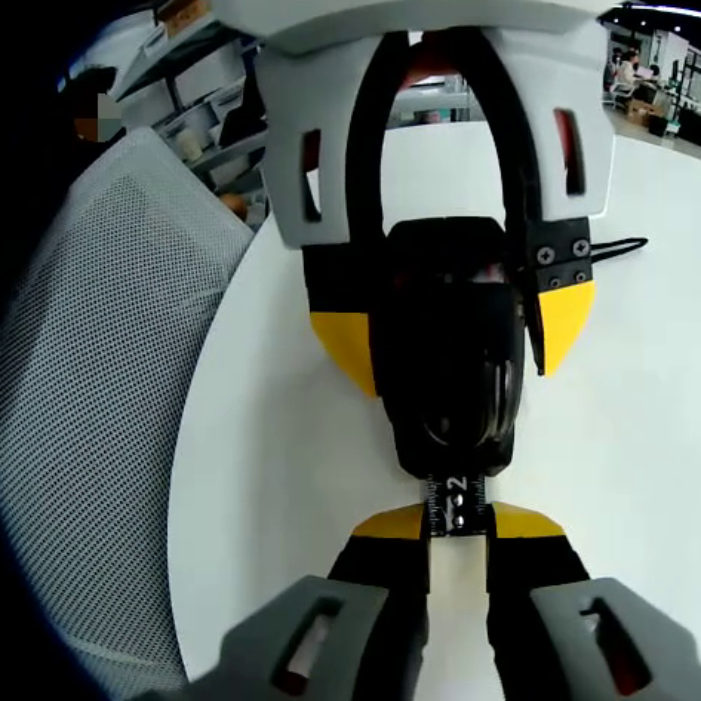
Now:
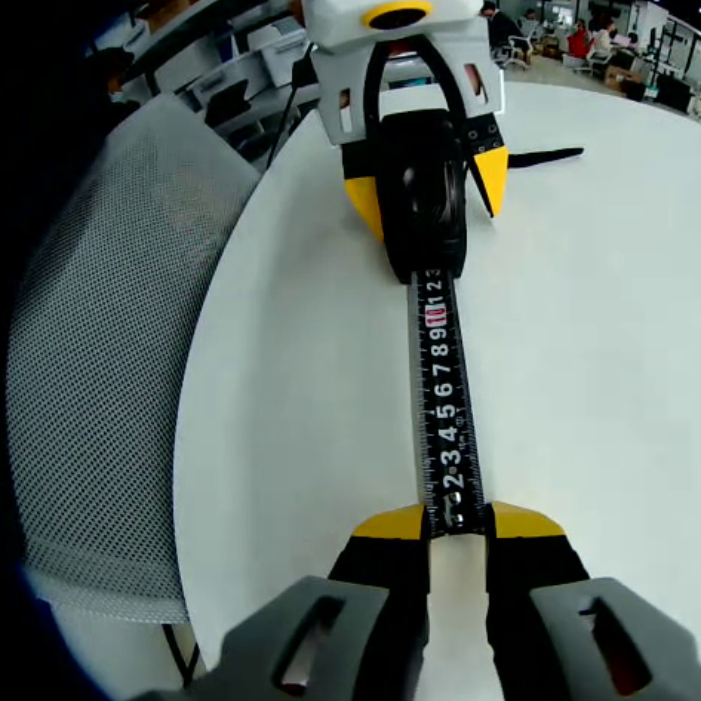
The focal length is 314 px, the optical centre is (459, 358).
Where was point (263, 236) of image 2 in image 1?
[244, 340]
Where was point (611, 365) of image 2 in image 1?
[653, 574]
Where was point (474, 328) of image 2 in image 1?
hidden
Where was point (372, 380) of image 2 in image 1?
hidden
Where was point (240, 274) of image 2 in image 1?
[218, 395]
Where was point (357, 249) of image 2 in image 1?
[358, 399]
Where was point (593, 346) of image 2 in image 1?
[639, 555]
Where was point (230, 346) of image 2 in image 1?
[212, 498]
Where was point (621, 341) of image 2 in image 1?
[670, 543]
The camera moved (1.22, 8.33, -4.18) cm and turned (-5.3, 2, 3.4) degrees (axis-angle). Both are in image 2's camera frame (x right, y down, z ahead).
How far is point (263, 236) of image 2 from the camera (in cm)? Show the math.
In image 1: (244, 340)
Lens distortion: too large to triangulate
Depth ≈ 21.2 cm
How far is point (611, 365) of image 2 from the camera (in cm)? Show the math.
In image 1: (653, 574)
Lens distortion: too large to triangulate
Depth ≈ 15.4 cm
